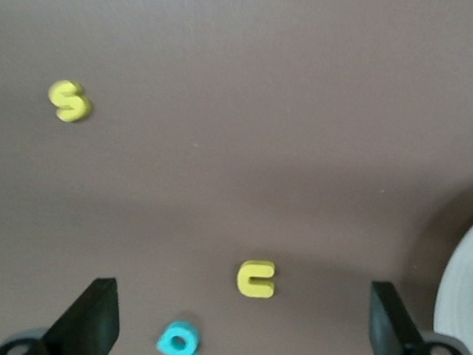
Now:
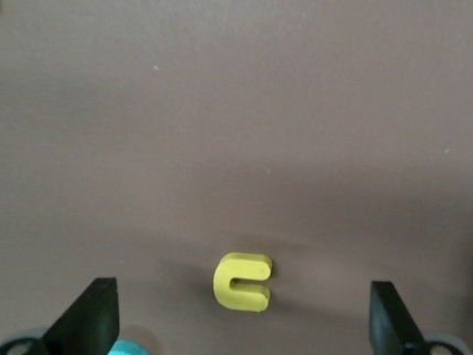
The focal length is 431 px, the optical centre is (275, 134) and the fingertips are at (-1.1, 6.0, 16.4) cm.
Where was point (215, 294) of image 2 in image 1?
[239, 287]
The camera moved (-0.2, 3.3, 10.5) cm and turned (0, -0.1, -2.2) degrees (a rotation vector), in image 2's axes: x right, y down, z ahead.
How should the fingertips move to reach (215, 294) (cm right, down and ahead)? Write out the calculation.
Match in image 1: (239, 287)
Lens distortion: small
Without the rotation = (239, 287) rotated by (0, 0.1, 2.2) degrees = (234, 285)
Parallax in x = 234 - 215 = 19 px
Pixels from centre = 234 - 275 = -41 px
Depth = (focal length * move right - pixels from centre * move ahead) / parallax = (431 * (-0.2) - (-41) * 10.5) / 19 = (-86.2 - (-430.5)) / 19 = 344.3 / 19 = 18.1 cm
Right of the camera = (x - centre x) * depth / focal length = (215 - 275) * 18.1 / 431 = -2.5 cm
Down from the camera = (y - centre y) * depth / focal length = (294 - 134) * 18.1 / 431 = 6.7 cm
From the fingertips = (right, down, depth) - fingertips = (-2.5, 6.7, 18.1) - (-1.1, 6.0, 16.4) = (-1.4, 0.7, 1.7) cm
Is that point where the fingertips would close? no
